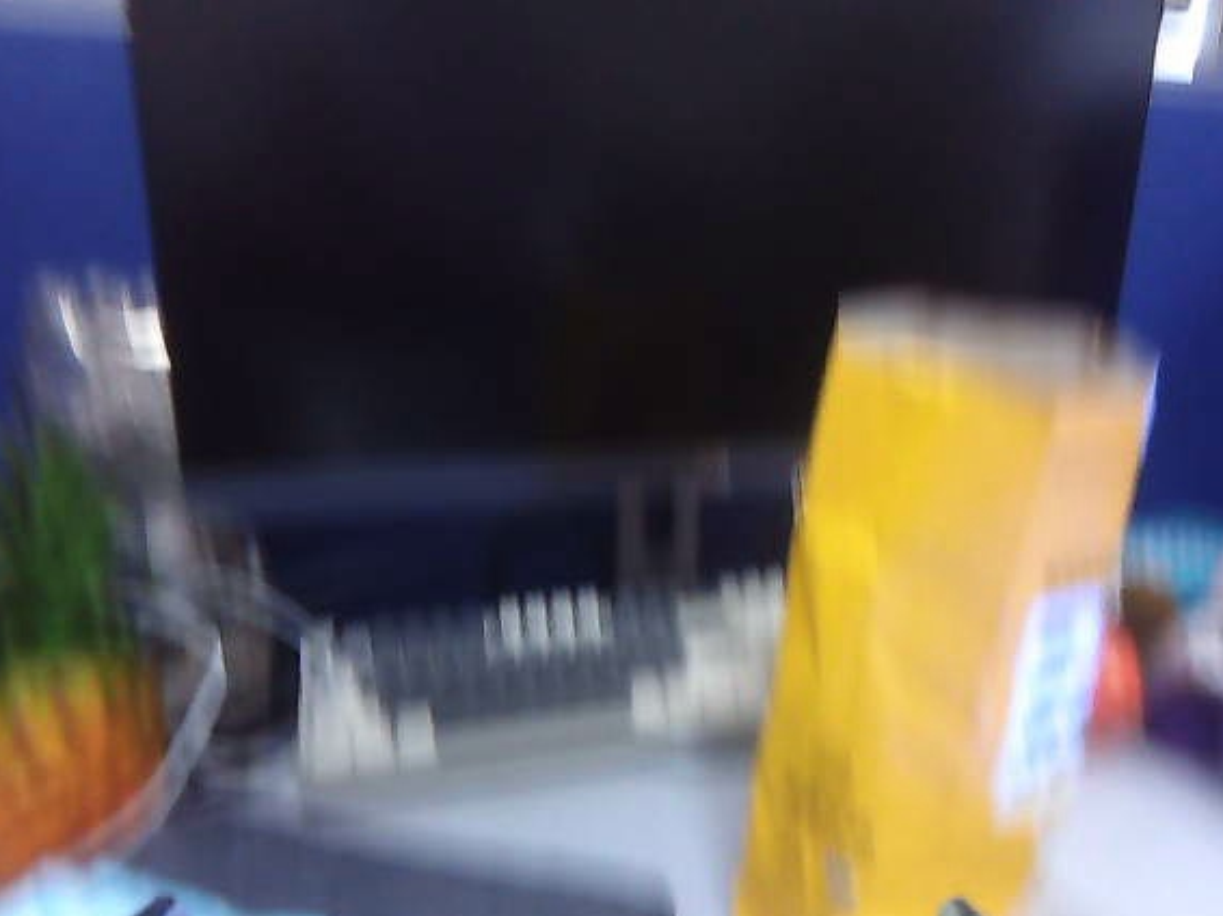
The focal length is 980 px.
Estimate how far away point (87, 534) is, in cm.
47.7
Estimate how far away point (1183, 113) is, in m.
0.785
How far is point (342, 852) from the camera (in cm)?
48.1
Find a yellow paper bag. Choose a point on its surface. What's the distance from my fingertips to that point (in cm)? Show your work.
Where the fingertips would meet: pixel (557, 912), depth ≈ 9.5 cm
Yellow paper bag: pixel (977, 430), depth ≈ 33.4 cm
Forward = object depth − fingertip depth = 33.4 − 9.5 = 23.9 cm
Right of the fingertips ≈ 11.9 cm
Down from the fingertips ≈ -6.8 cm
Distance = √(forward² + right² + down²) = √(23.9² + 11.9² + (-6.8)²) = 27.6 cm
